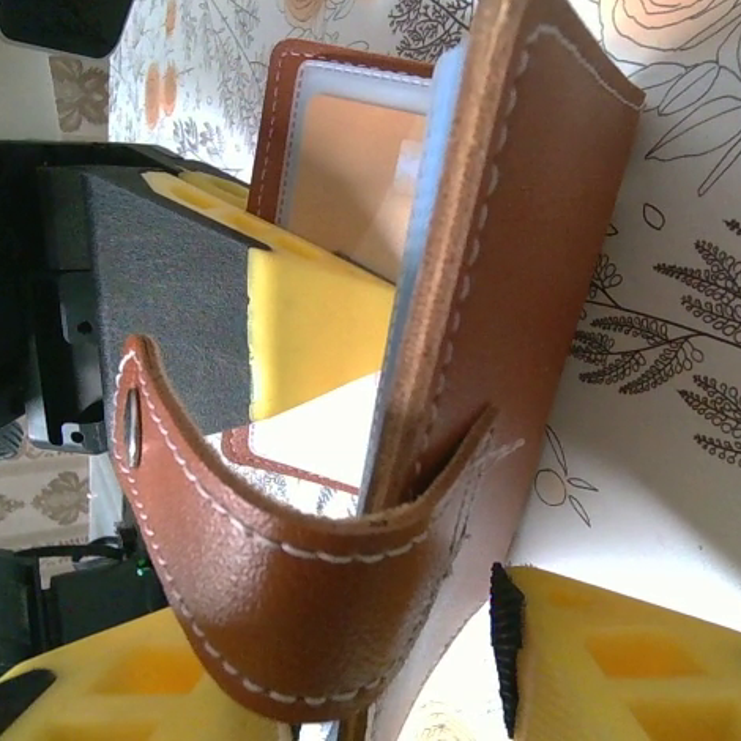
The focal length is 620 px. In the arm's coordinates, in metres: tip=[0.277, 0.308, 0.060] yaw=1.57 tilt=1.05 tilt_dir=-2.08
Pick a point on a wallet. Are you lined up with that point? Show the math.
Wallet: at (319, 618)
Where the gripper would land, going straight down: (603, 541)
Error right in the picture ≈ 0.033 m, after correcting for the viewing angle (in raw pixels, the point is left of the landing spot)
Error up in the picture ≈ 0.015 m, after correcting for the viewing angle (in raw pixels, the point is below the landing spot)
Picture right, in the arm's axes = (cos(yaw), sin(yaw)) = (cos(1.57), sin(1.57)) = (0.001, 1.000)
Picture up, in the arm's axes = (-sin(yaw), cos(yaw)) = (-1.000, 0.001)
Move = error right * picture right + error up * picture up = 0.033 * (0.001, 1.000) + 0.015 * (-1.000, 0.001) = (-0.015, 0.033) m
Target = tip + move = (0.277, 0.308) + (-0.015, 0.033) = (0.262, 0.341) m
Distance to move = sqrt((-0.015)^2 + 0.033^2) = 0.036 m
Lined up (within 0.02 m)? 0.036 >= 0.02, so no
